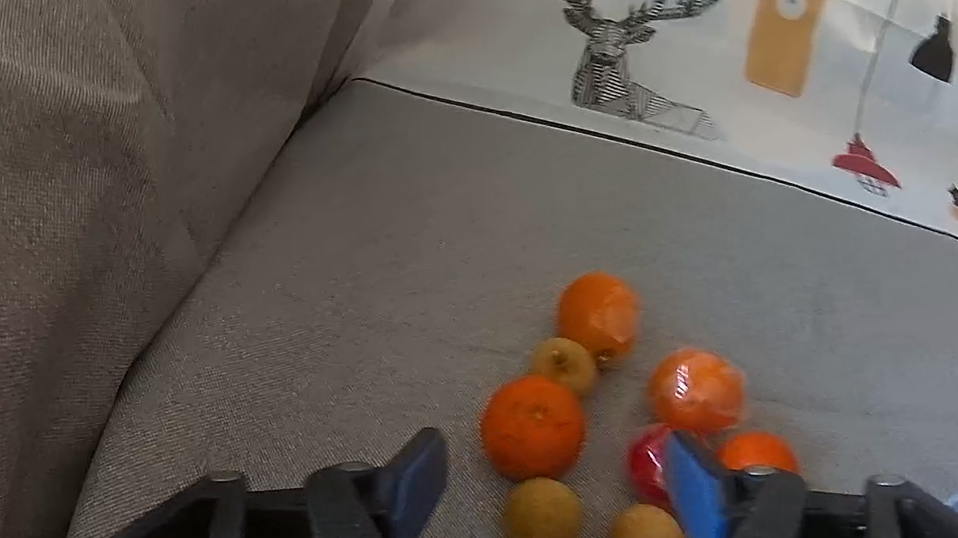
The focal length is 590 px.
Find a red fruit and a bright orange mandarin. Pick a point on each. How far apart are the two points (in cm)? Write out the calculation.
Red fruit: pixel (644, 444), depth ≈ 21.1 cm
Bright orange mandarin: pixel (534, 419), depth ≈ 19.9 cm
Offset across the image ≈ 4.2 cm
Depth offset = 21.1 - 19.9 = 1.2 cm
Straight-line distance = sqrt(offset across the image^2 + depth offset^2) = sqrt(4.2^2 + 1.2^2) = 4.4 cm
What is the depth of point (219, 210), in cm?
21.2
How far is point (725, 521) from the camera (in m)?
0.089
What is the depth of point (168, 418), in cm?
16.3
